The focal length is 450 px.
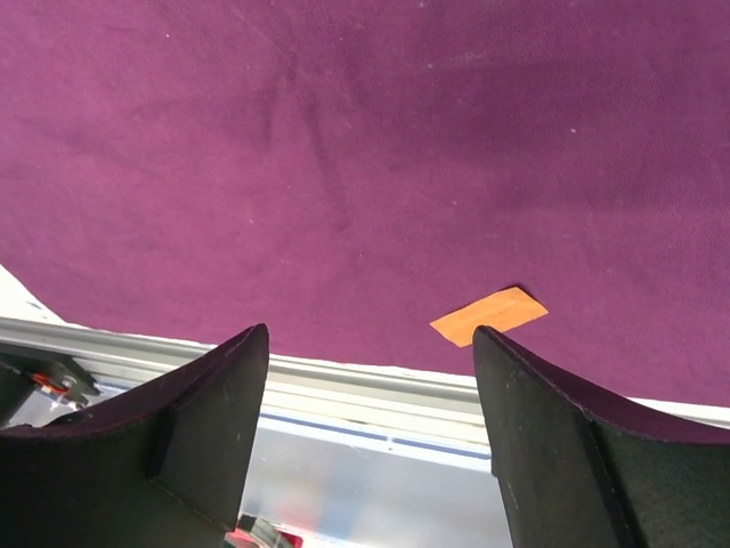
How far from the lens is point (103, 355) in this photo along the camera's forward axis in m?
0.414

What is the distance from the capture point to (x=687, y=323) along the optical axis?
0.624 feet

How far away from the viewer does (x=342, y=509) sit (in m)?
0.579

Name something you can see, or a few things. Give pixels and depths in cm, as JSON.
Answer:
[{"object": "aluminium rail", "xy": [343, 389], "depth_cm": 33.5}]

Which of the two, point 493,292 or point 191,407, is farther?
point 493,292

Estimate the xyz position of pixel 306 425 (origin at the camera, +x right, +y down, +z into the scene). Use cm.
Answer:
(-6.0, 12.8, 39.8)

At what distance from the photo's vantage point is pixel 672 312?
0.188 m

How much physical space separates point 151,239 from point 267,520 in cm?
68.7

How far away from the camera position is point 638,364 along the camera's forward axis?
219 millimetres

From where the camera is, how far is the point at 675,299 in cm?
18.2

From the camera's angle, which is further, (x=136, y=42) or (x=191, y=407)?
(x=136, y=42)

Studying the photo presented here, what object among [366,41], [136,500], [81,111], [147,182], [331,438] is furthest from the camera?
[331,438]

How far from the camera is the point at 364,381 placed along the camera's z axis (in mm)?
318

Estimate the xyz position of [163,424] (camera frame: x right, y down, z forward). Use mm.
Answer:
(-36, 24, 76)

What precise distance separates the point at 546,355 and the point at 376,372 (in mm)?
115

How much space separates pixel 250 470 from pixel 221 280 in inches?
15.51

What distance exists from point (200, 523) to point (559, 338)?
0.182 m

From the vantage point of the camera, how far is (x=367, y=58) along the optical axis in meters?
0.144
